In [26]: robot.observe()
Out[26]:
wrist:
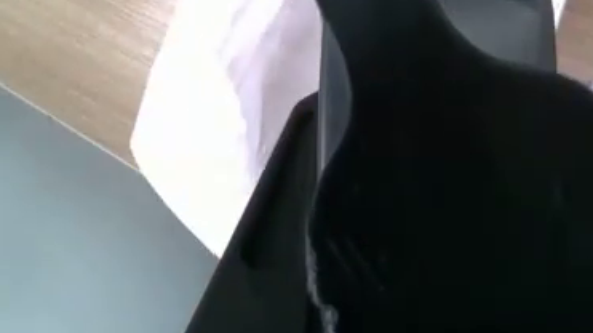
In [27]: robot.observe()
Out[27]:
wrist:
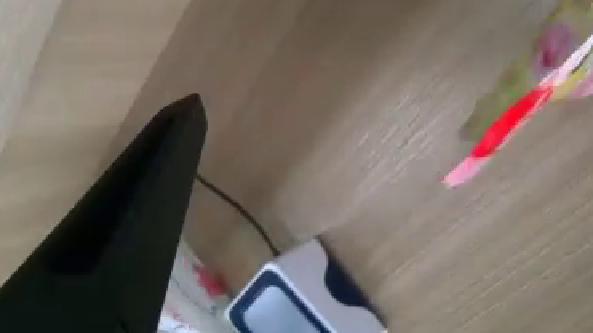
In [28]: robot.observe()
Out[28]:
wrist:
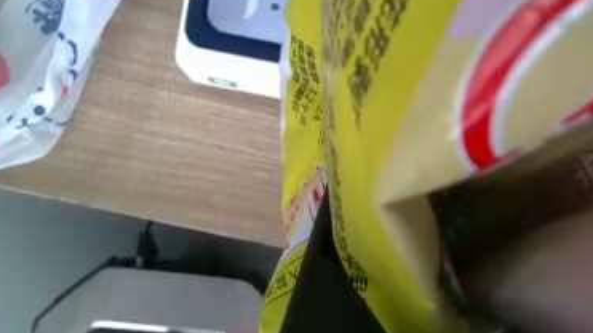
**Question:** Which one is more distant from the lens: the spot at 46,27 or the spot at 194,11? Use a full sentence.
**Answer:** Between the spot at 46,27 and the spot at 194,11, the greater distance from the camera belongs to the spot at 46,27.

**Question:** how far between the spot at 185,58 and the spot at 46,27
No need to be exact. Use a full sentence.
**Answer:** The distance separating the spot at 185,58 and the spot at 46,27 is roughly 0.1 metres.

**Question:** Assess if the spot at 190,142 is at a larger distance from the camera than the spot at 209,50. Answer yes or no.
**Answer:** Yes

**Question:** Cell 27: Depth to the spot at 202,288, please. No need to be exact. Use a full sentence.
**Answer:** The scene depth at the spot at 202,288 is 0.6 metres.

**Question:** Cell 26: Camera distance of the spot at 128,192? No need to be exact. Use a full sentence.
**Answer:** In camera coordinates, the spot at 128,192 has a depth of 1.3 metres.

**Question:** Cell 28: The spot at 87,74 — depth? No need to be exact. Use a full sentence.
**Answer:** The scene depth at the spot at 87,74 is 0.4 metres.

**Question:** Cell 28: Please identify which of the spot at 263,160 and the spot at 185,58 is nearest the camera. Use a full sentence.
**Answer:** Between the spot at 263,160 and the spot at 185,58, the lens is nearest to the spot at 185,58.

